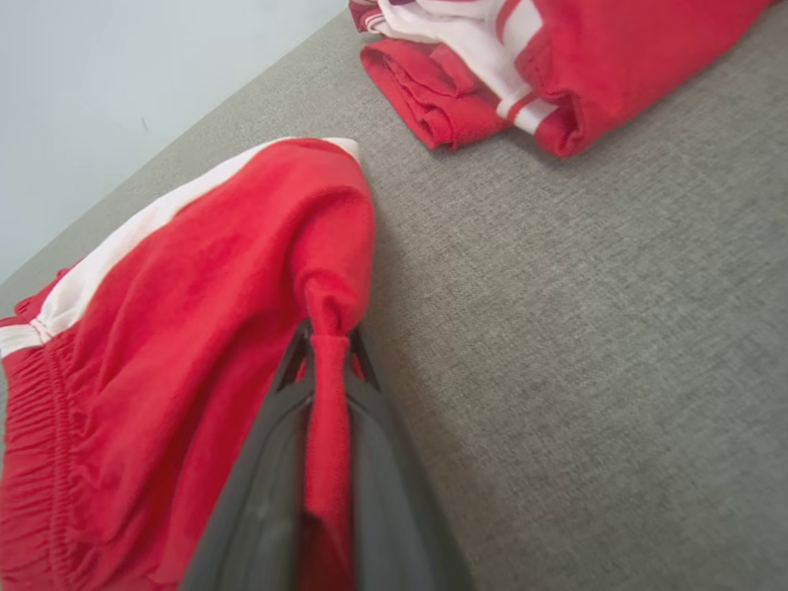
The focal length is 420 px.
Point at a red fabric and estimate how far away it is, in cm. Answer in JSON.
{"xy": [443, 102], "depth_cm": 16.3}
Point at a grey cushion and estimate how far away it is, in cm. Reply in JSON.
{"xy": [627, 318], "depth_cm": 10.8}
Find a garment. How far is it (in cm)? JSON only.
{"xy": [142, 346], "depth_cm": 13.3}
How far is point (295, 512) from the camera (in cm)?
6.0
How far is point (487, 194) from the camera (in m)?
0.147
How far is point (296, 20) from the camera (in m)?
0.502
